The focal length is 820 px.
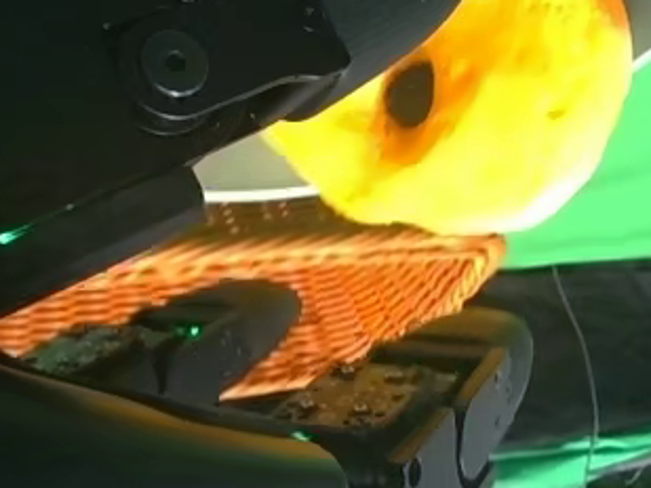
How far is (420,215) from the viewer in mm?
218

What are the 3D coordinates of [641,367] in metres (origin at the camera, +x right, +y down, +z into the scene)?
(0.395, 0.154, 1.000)

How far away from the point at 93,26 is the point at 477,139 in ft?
0.44

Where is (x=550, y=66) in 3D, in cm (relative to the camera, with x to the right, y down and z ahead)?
(5.3, -4.2, 19.0)

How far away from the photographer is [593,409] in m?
0.97

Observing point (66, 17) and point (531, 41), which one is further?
point (531, 41)

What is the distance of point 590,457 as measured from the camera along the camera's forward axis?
0.99 metres

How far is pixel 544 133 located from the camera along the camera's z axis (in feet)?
0.65

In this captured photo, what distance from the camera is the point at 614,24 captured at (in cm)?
19.3

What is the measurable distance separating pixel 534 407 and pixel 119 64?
94.0cm

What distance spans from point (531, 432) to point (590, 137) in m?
0.80

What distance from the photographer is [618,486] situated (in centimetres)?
395.4

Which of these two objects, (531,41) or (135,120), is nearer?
(135,120)

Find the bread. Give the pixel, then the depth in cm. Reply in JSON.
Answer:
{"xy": [491, 68], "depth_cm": 19.1}

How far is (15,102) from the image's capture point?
0.07 meters

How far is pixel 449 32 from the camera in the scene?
190mm

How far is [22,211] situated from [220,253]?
0.735ft
